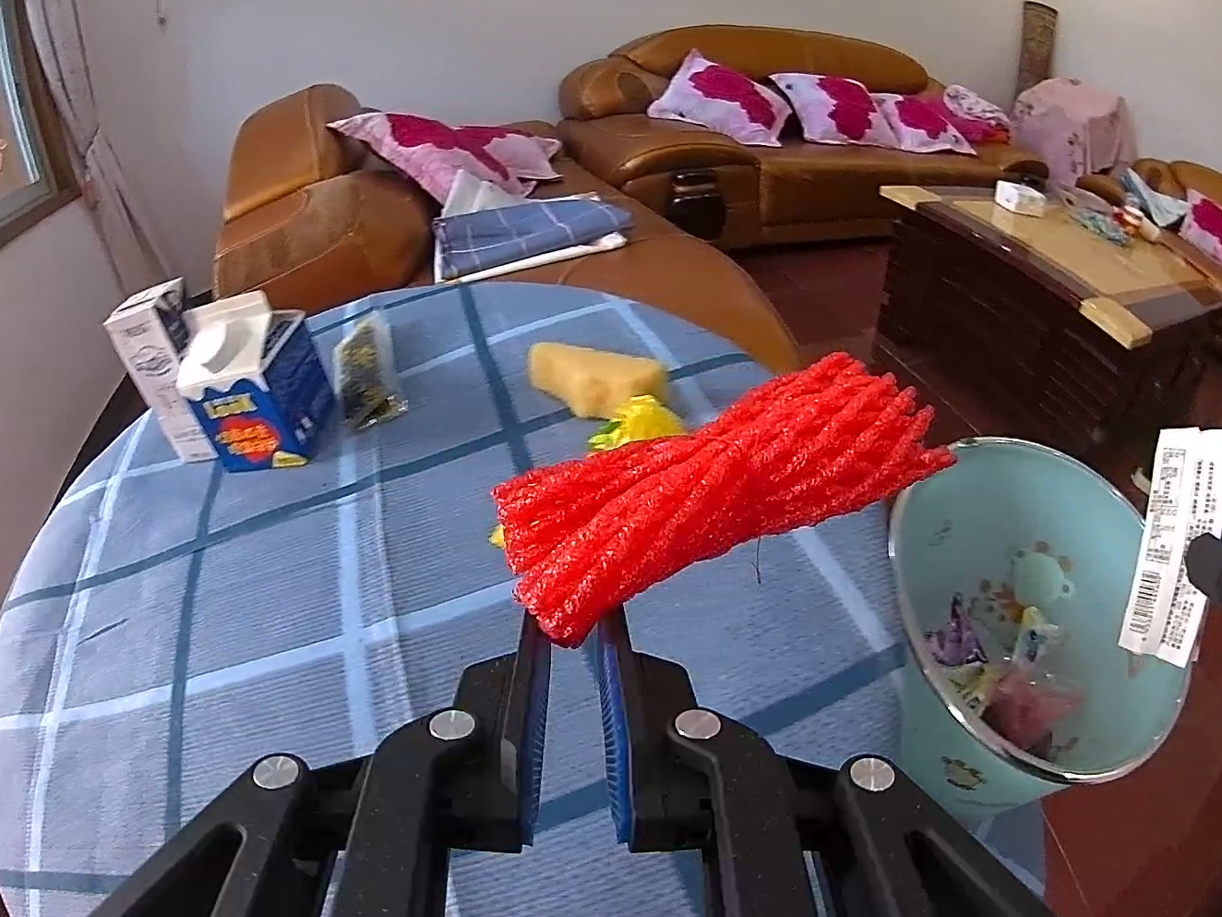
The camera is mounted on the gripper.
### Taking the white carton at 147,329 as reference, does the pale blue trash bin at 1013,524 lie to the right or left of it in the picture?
Right

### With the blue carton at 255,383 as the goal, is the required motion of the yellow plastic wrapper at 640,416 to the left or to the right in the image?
Left

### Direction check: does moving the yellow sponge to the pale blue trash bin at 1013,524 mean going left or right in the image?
Right

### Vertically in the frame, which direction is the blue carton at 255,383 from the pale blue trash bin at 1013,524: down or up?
Up

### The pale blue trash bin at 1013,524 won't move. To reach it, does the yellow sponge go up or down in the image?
Down

